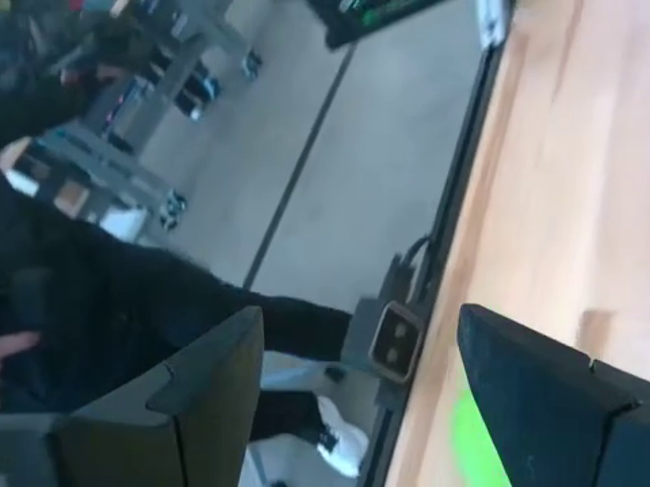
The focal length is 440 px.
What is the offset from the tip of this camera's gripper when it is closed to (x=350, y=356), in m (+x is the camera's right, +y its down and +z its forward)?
(0.007, 0.054, 0.175)

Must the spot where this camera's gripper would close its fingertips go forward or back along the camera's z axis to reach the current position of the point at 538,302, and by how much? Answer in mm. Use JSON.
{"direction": "forward", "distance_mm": 170}

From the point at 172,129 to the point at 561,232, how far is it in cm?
387.8

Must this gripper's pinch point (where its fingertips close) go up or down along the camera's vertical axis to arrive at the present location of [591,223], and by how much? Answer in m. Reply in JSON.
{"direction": "up", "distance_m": 0.032}

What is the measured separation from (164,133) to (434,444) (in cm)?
390.8

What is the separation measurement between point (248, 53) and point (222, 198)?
141.3 centimetres

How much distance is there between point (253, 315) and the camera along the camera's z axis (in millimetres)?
99

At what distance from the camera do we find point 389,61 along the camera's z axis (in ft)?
7.398

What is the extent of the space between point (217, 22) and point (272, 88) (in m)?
0.758

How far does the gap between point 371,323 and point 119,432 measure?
0.250 metres

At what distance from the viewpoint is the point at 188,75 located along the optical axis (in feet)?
11.094

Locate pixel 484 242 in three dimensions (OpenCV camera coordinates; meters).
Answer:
(0.118, 0.000, 0.327)

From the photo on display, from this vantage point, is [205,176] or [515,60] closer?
[515,60]

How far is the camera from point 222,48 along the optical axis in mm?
3396

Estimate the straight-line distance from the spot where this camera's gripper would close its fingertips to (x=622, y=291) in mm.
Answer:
215

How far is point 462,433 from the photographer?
229 millimetres

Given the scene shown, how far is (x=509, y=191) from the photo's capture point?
336 millimetres

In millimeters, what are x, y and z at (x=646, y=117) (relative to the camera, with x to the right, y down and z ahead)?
(215, -85, 294)

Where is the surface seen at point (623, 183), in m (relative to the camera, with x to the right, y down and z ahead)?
(0.192, -0.039, 0.283)

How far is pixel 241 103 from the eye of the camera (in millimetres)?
3343

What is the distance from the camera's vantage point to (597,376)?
0.221 feet

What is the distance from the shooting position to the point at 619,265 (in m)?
0.259

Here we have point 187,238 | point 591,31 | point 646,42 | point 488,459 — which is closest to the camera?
point 488,459

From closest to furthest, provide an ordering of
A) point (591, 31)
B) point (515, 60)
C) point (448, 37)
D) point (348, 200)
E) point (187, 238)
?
point (591, 31), point (515, 60), point (348, 200), point (448, 37), point (187, 238)

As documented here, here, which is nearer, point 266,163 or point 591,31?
point 591,31

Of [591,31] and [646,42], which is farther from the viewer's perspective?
[591,31]
